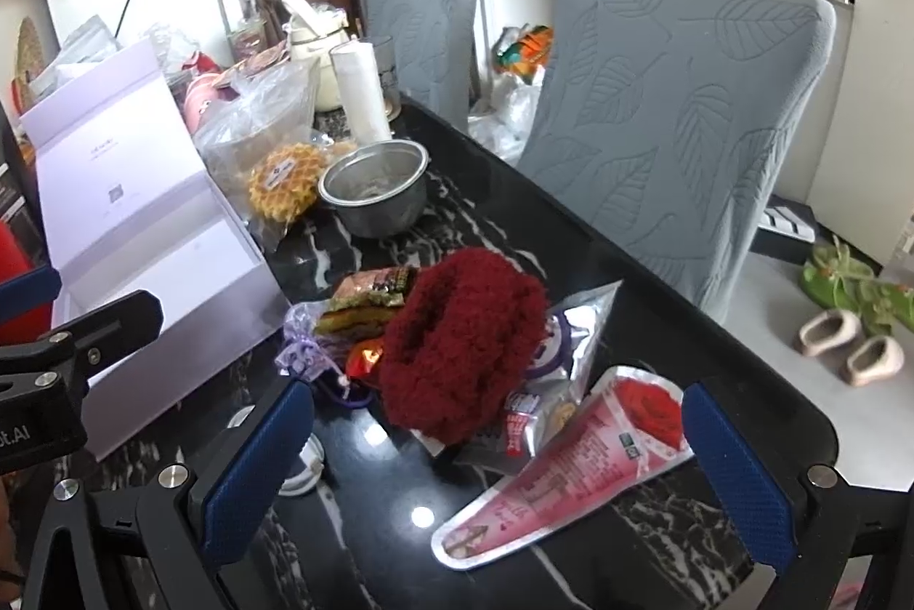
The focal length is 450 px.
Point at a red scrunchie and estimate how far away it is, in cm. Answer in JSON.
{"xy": [460, 346], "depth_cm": 19.4}
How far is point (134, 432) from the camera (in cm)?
23.5
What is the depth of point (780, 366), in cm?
100.1
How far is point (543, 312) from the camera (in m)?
0.221
